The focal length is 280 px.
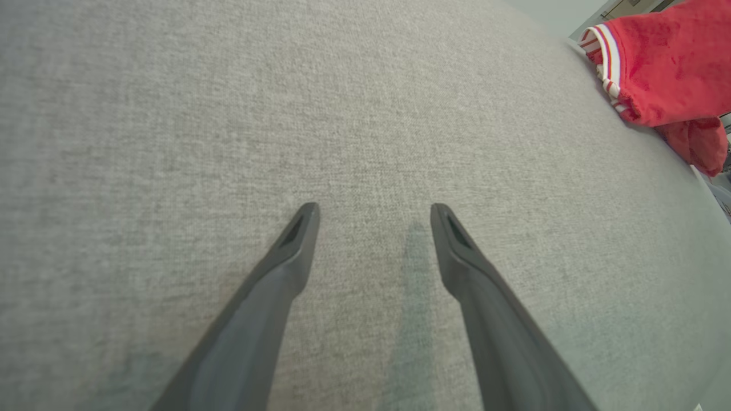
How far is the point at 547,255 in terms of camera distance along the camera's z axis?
13.5cm

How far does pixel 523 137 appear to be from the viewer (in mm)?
162

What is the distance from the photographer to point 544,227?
141 mm

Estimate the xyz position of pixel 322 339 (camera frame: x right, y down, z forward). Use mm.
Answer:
(-13, 43, 83)

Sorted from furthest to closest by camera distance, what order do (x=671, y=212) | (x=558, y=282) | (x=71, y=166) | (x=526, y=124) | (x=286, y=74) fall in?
(x=671, y=212)
(x=526, y=124)
(x=558, y=282)
(x=286, y=74)
(x=71, y=166)

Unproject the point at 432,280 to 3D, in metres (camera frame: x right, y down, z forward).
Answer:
(0.025, 0.031, 0.104)

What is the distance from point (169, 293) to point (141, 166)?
0.120 ft

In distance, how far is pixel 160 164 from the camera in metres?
0.079

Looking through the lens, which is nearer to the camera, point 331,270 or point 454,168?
point 331,270

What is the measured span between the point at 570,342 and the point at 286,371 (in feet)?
0.421

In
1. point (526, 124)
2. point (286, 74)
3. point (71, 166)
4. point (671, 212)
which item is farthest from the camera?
point (671, 212)

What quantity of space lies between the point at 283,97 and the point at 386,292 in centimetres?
8.1

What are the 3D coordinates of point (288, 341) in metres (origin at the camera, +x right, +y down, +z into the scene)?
(-0.022, 0.041, 0.079)

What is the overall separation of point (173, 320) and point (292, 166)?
5.5 centimetres

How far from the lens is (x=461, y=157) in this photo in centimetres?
13.2

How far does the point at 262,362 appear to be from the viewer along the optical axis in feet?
0.207

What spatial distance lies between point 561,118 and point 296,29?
187 mm

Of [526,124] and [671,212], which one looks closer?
[526,124]

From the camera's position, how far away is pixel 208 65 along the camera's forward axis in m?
0.097

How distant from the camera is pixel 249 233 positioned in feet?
0.274

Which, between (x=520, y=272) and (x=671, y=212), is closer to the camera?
(x=520, y=272)

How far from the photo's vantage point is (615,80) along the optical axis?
0.882ft

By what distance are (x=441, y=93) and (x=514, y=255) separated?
0.087 meters
